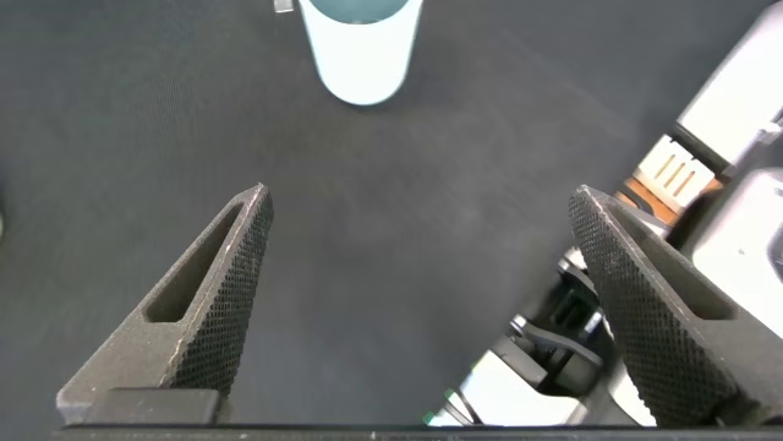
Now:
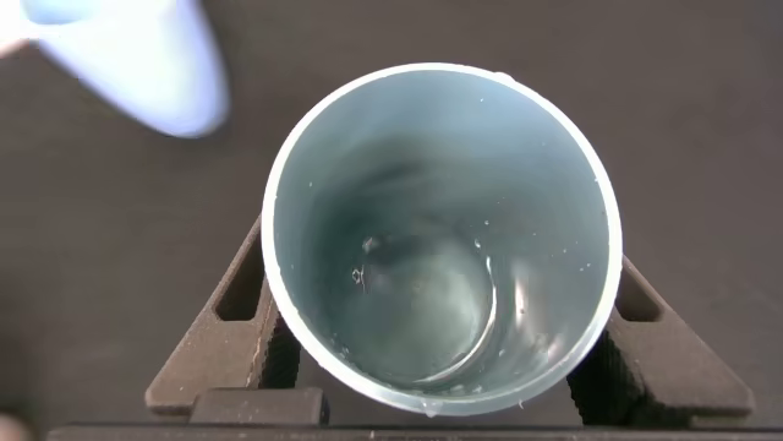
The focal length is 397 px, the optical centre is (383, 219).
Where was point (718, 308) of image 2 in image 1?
[502, 70]
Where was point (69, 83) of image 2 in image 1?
out of view
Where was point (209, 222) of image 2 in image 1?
[100, 44]
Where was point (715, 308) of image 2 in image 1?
[499, 70]
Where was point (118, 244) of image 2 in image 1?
[22, 68]
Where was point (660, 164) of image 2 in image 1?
out of view
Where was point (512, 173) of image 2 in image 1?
out of view
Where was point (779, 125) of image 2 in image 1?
out of view
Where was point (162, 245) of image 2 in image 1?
[62, 66]
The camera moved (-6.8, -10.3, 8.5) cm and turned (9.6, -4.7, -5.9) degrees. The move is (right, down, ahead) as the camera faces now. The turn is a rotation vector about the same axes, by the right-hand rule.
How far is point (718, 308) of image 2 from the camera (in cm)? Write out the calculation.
Same point in image 1: (502, 70)
Lens distortion: small
Without the rotation = (502, 70) rotated by (-9.6, 4.7, 5.9) degrees = (543, 153)
Disparity in x = 543 − 718 = -175 px
Pixels from centre = 543 − 383 = 160 px
Depth = (focal length × move right − pixels from centre × move ahead) / disparity = (397 × (-6.8) − 160 × 8.5) / (-175) = (-2699.6 − 1360) / (-175) = -4059.6 / (-175) = 23.2 cm
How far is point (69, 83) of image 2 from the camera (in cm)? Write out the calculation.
Same point in image 1: out of view, so can't triangulate
Depth ≈ 29.3 cm
